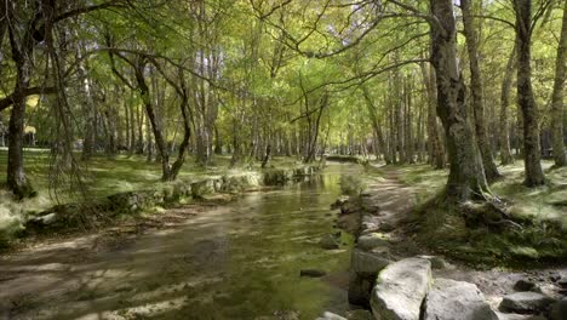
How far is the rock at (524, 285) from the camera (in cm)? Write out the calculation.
Endpoints: (512, 287), (539, 288)
Actual span ≈ 35.6 cm
Span in pixels = √((539 − 512)² + (288 − 287)²) = 27 px
Focal length ≈ 390 px
Distance from the camera = focal length × actual span / span in pixels = 390 × 35.6 / 27 = 514.2 cm
